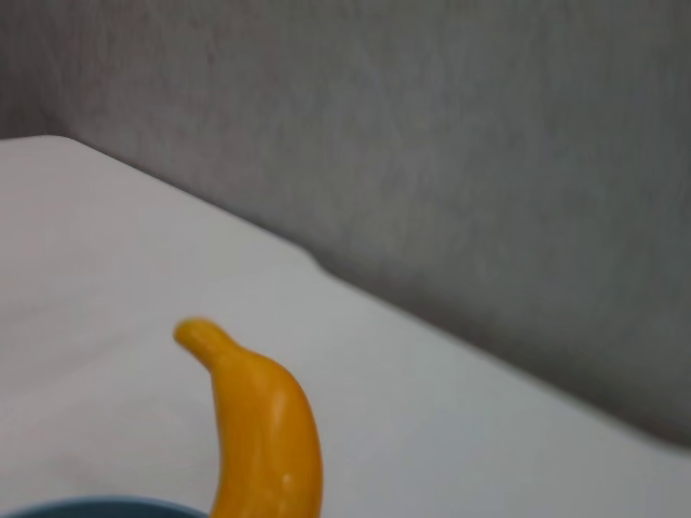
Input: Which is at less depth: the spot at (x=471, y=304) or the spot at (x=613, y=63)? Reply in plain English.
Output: Going with the spot at (x=613, y=63).
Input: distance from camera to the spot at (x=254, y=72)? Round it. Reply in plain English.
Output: It's 66cm away.
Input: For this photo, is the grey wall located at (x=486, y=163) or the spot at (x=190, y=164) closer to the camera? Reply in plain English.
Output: The grey wall located at (x=486, y=163), by the look of it.
